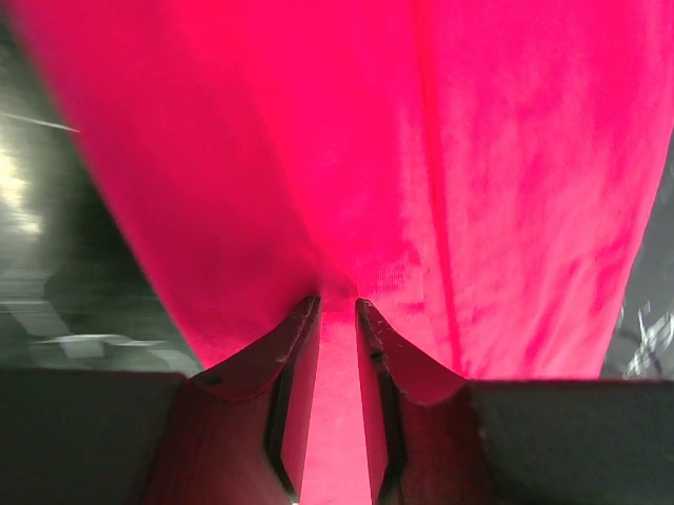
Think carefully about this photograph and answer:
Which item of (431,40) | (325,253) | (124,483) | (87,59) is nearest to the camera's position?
(124,483)

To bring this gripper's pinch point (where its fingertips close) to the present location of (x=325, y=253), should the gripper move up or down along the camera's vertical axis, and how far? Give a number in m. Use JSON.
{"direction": "up", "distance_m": 0.020}

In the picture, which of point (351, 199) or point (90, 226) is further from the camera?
point (351, 199)

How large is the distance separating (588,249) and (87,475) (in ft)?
0.780

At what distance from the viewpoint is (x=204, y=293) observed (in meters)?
0.132

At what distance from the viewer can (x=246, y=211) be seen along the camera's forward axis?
125mm

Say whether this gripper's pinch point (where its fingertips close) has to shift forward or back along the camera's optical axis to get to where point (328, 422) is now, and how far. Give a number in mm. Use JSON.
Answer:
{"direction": "forward", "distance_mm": 37}

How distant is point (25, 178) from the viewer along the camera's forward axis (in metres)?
0.097

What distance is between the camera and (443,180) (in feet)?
0.495

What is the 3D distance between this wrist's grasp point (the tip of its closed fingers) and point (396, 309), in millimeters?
34

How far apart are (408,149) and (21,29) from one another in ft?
0.340

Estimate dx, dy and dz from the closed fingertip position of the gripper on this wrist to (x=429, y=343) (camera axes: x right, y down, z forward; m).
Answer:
(0.045, 0.022, 0.045)

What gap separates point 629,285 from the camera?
26.0 centimetres

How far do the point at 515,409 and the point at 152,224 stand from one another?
108 millimetres

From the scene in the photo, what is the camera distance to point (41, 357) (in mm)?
120

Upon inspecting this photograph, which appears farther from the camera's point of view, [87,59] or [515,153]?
[515,153]

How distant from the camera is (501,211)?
173 millimetres

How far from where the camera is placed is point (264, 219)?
12.8cm

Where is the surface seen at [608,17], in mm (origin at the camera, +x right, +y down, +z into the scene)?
(98, -87, 148)

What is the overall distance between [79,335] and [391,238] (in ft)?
0.349

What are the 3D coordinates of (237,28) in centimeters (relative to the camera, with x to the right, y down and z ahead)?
(-2.5, -5.6, 10.0)

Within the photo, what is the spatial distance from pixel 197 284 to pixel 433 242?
0.298ft

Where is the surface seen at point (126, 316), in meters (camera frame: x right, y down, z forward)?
(-0.065, 0.018, 0.125)

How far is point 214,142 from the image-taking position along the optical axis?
0.366 feet

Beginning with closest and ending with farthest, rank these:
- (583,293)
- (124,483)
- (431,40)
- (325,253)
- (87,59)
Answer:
(124,483) < (87,59) < (431,40) < (325,253) < (583,293)

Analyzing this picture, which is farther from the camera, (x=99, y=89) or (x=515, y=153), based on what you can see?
(x=515, y=153)

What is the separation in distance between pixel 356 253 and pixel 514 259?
3.39 inches
